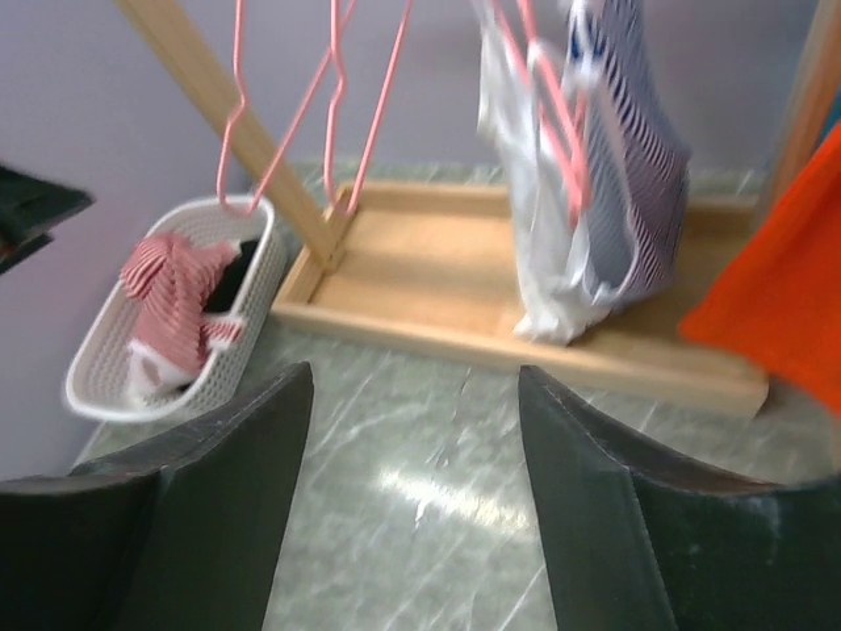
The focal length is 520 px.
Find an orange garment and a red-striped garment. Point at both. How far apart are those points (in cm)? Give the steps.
Orange garment: pixel (772, 309), depth ≈ 33.9 cm
Red-striped garment: pixel (171, 275), depth ≈ 61.3 cm
Gap across the image ≈ 53.7 cm
Depth gap = 61.3 − 33.9 = 27.4 cm
Distance = √(gap across the image² + depth gap²) = √(53.7² + 27.4²) = 60.3 cm
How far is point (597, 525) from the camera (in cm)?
8.0
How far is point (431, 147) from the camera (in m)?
0.807
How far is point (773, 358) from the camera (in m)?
0.374
